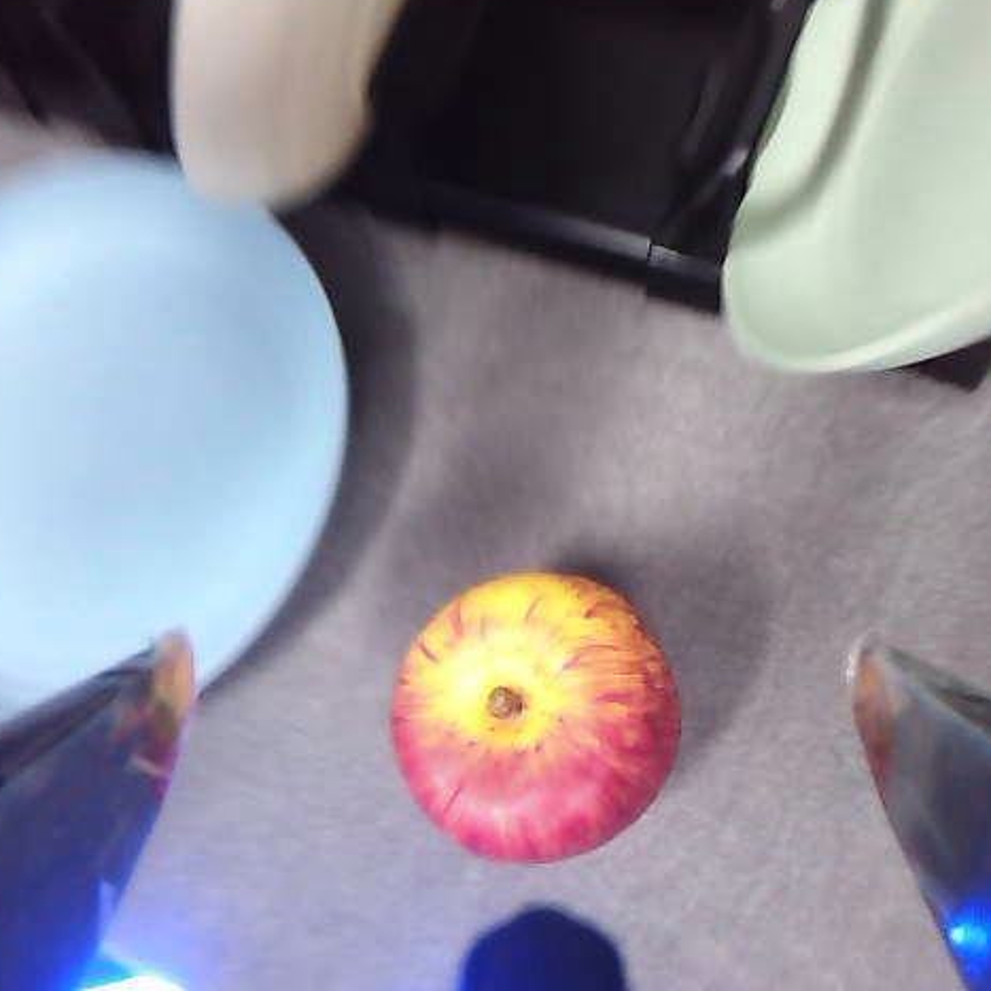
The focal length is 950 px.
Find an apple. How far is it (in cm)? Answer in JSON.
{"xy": [537, 711], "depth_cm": 22.1}
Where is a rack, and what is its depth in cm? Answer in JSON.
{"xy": [563, 130], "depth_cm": 32.0}
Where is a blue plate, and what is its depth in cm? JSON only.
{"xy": [68, 429], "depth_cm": 33.4}
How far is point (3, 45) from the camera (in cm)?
34.3
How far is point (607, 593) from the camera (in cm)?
23.8
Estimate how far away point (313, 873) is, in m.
0.284
